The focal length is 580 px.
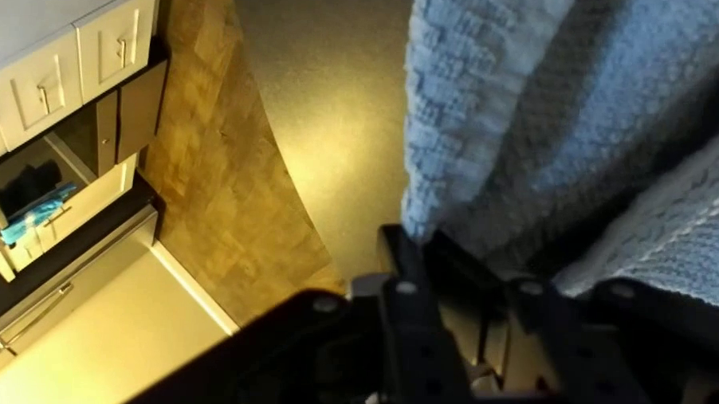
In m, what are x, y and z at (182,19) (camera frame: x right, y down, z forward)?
(-0.670, -0.692, 2.184)

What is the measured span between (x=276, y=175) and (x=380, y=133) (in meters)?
2.099

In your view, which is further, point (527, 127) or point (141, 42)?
point (141, 42)

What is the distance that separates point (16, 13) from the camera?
1.663 m

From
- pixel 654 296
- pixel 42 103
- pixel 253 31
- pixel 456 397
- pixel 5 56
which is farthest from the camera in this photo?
pixel 42 103

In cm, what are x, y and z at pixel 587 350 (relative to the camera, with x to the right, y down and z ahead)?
(3.8, 2.5, 10.2)

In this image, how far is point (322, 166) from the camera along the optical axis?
0.504m

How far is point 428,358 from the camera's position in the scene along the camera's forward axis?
97 millimetres

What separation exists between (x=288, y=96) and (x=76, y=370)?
3155mm

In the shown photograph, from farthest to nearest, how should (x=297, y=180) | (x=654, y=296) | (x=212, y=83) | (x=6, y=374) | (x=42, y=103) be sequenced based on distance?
(x=6, y=374) > (x=212, y=83) > (x=42, y=103) > (x=297, y=180) > (x=654, y=296)

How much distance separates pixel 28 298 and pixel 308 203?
2.688m

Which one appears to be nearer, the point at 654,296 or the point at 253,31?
the point at 654,296

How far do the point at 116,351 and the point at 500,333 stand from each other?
11.382ft

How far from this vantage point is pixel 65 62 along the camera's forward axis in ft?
6.054

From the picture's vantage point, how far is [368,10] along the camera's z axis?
0.353m

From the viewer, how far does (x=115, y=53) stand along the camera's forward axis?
2.063 meters

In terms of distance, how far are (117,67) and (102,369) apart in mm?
1815

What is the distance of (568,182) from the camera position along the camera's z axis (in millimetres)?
167

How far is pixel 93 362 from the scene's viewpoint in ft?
10.235

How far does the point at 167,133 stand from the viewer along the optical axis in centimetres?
297.2

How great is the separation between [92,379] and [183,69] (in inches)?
71.68

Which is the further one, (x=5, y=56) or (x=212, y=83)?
(x=212, y=83)

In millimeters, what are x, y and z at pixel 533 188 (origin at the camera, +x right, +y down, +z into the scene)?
(49, -4, 169)
